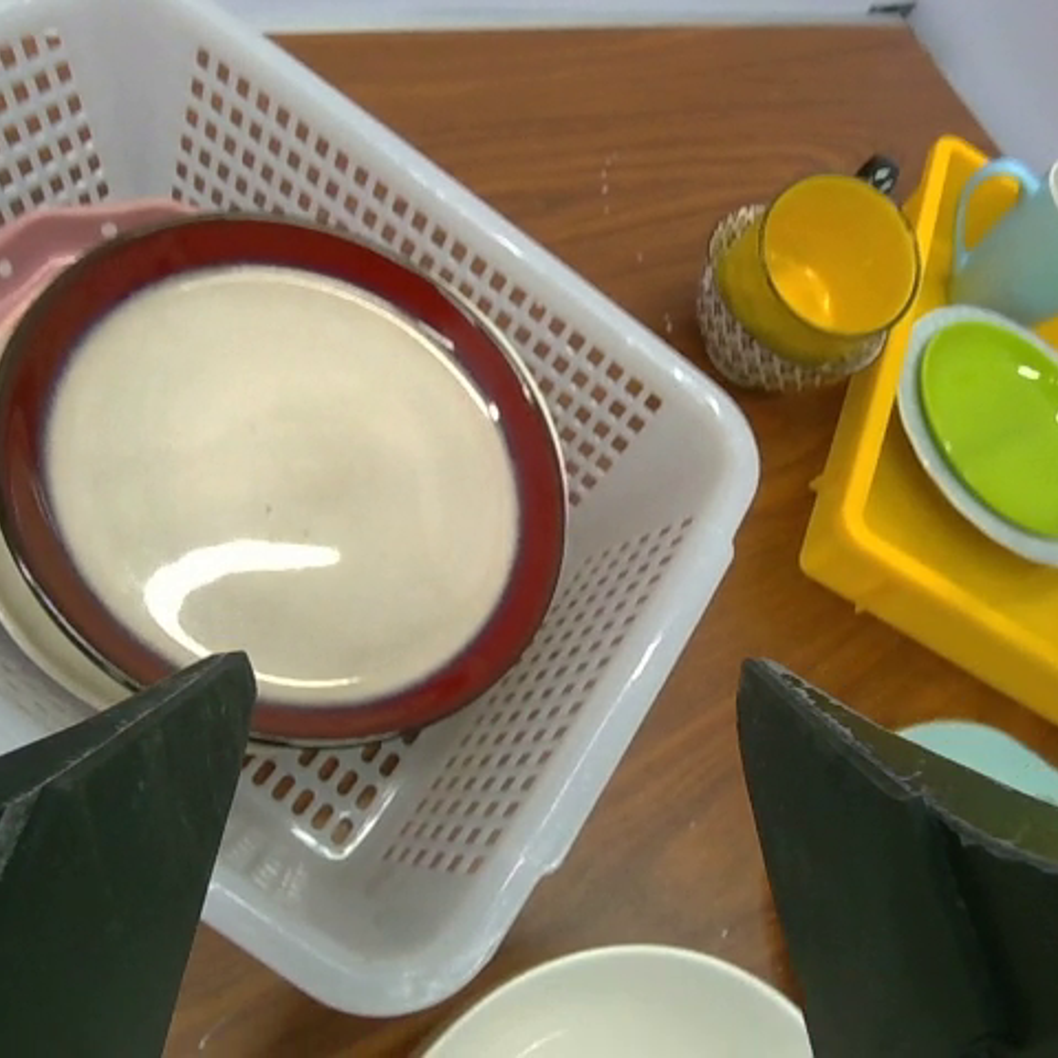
Okay, so there's the yellow mug. Is the dark red-rimmed bowl @ (124, 265) farther from the camera than that, or closer? Answer: Closer
With the yellow mug as the goal, is the required motion of the dark red-rimmed bowl @ (124, 265) to the left or to the right in the image? Answer: Right
Is the yellow mug narrow enough for a 13cm grip? Answer: Yes
